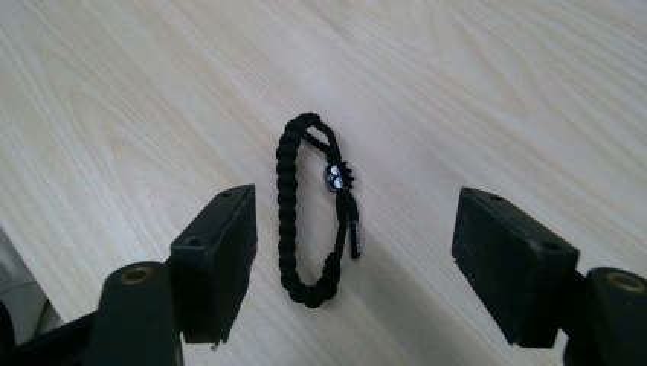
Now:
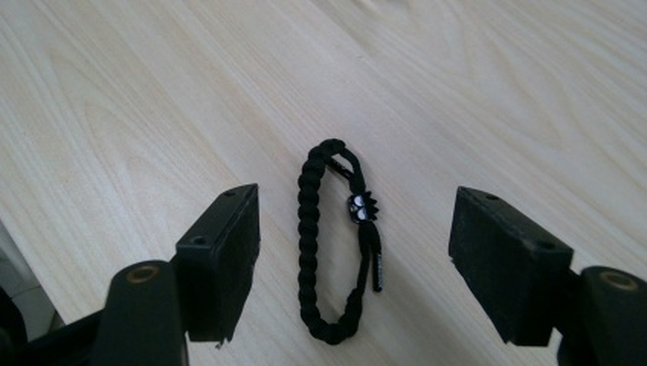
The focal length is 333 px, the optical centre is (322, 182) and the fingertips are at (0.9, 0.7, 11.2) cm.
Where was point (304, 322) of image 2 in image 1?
[284, 287]
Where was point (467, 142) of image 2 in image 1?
[438, 115]
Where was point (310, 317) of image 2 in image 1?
[290, 282]
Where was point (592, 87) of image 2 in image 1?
[553, 61]
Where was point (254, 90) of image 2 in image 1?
[234, 74]
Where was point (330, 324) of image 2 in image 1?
[308, 286]
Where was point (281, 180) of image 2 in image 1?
[261, 156]
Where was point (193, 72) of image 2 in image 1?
[175, 60]
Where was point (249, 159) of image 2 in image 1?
[230, 138]
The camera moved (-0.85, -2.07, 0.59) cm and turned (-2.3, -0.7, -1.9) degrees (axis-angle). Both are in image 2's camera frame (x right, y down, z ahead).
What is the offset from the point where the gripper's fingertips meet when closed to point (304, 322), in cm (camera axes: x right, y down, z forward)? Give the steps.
Same point in image 1: (284, 287)
Lens distortion: small
Corrected for the turn = (284, 287) rotated by (2.3, 0.7, 1.9) degrees = (285, 271)
Shift in y = 271 - 322 = -51 px
Pixels from centre = 271 - 182 = 89 px
Depth = (focal length * move down - pixels from centre * move ahead) / shift = (333 * (-2.07) - 89 * 0.59) / (-51) = (-689.31 - 52.51) / (-51) = -741.82 / (-51) = 14.5 cm
Right of the camera = (x - centre x) * depth / focal length = (304 - 322) * 14.5 / 333 = -0.8 cm
Down from the camera = (y - centre y) * depth / focal length = (322 - 182) * 14.5 / 333 = 6.1 cm
From the fingertips = (right, down, depth) - fingertips = (-0.8, 6.1, 14.5) - (0.9, 0.7, 11.2) = (-1.7, 5.4, 3.3) cm
Between the fingers? no
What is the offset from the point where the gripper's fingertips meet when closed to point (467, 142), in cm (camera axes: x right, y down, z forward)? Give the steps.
Same point in image 1: (438, 115)
Lens distortion: small
Corrected for the turn = (438, 115) rotated by (2.3, 0.7, 1.9) degrees = (446, 105)
Shift in y = 105 - 142 = -37 px
Pixels from centre = 105 - 182 = -77 px
Depth = (focal length * move down - pixels from centre * move ahead) / shift = (333 * (-2.07) - (-77) * 0.59) / (-37) = (-689.31 - (-45.43)) / (-37) = -643.88 / (-37) = 17.4 cm
Right of the camera = (x - centre x) * depth / focal length = (467 - 322) * 17.4 / 333 = 7.6 cm
Down from the camera = (y - centre y) * depth / focal length = (142 - 182) * 17.4 / 333 = -2.1 cm
From the fingertips = (right, down, depth) - fingertips = (7.6, -2.1, 17.4) - (0.9, 0.7, 11.2) = (6.7, -2.8, 6.2) cm
Between the fingers? no
